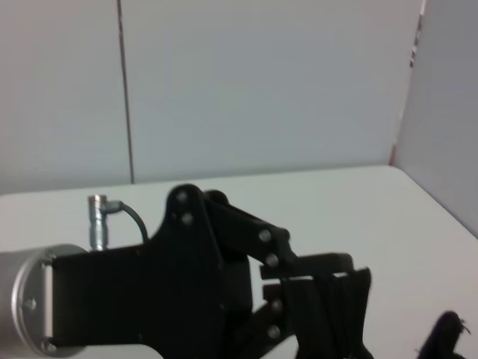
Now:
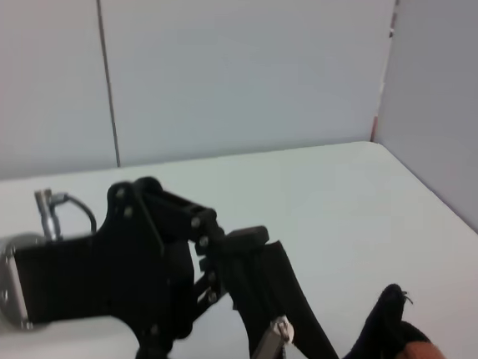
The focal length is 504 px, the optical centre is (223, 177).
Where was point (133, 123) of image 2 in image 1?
[149, 140]
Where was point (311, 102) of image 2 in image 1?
[330, 124]
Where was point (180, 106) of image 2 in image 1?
[198, 124]
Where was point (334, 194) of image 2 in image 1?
[353, 218]
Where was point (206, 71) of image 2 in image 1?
[225, 89]
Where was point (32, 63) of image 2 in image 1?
[52, 76]
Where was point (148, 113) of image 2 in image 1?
[165, 129]
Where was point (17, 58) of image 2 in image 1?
[37, 69]
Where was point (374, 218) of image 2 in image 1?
[395, 244]
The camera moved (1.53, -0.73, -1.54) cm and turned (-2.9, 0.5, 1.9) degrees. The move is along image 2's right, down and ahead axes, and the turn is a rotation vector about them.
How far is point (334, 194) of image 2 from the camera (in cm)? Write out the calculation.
Same point in image 1: (353, 218)
Lens distortion: small
With the camera's turn undone = (353, 218) rotated by (2.9, -0.5, -1.9) degrees = (349, 188)
Shift in x = 349 - 334 = 15 px
Pixels from centre = 349 - 223 = 126 px
Depth = (focal length * move right - pixels from centre * move ahead) / shift = (504 * 1.53 - 126 * (-1.54)) / 15 = (771.12 - (-194.04)) / 15 = 965.16 / 15 = 64.3 cm
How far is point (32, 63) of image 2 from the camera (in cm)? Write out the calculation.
Same point in image 1: (52, 76)
Lens distortion: small
With the camera's turn undone = (52, 76) rotated by (2.9, -0.5, -1.9) degrees = (41, 55)
Shift in x = 41 - 32 = 9 px, too small to triangulate
Estimated depth ≈ 62.6 cm
